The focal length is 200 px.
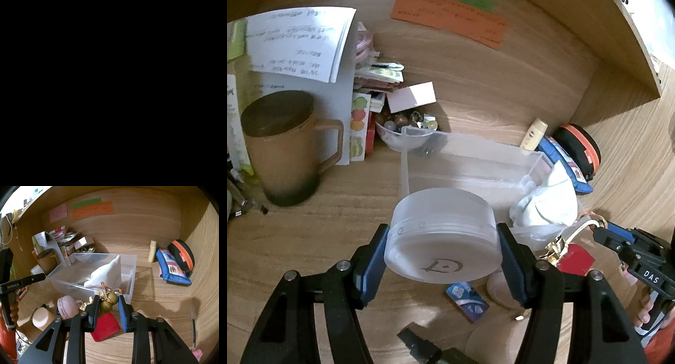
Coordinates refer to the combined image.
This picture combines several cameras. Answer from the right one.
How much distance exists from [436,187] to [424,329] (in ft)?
0.653

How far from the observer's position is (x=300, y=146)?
0.482ft

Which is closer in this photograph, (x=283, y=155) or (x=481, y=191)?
(x=283, y=155)

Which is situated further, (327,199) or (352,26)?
(327,199)

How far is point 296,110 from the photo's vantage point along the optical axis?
13.7 centimetres

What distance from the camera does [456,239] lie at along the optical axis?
8.6cm

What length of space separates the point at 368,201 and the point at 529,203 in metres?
0.209

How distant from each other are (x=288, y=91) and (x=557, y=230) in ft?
1.203

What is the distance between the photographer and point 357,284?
0.213 ft

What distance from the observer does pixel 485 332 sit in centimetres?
15.6

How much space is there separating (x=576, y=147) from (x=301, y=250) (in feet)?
1.822

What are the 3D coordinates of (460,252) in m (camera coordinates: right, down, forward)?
(0.005, 0.035, 0.092)

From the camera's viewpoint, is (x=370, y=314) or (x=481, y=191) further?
(x=481, y=191)

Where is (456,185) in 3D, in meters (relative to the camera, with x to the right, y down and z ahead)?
(0.009, 0.005, 0.310)

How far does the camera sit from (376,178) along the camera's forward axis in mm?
265

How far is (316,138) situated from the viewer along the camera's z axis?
17.9cm

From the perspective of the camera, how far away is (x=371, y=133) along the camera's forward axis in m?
0.253
